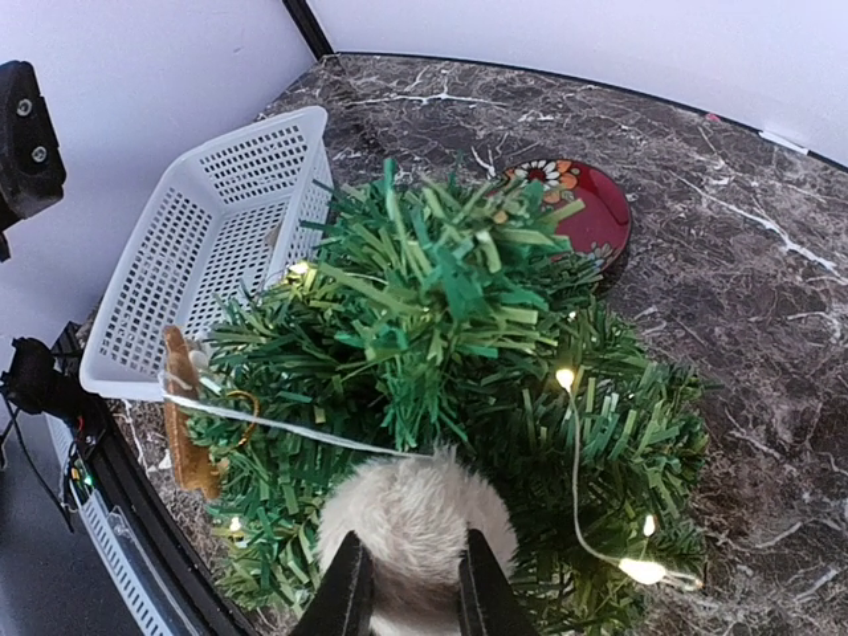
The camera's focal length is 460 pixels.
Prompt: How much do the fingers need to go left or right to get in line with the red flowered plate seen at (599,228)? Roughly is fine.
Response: 0.17 m right

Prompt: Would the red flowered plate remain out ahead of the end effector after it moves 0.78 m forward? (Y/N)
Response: N

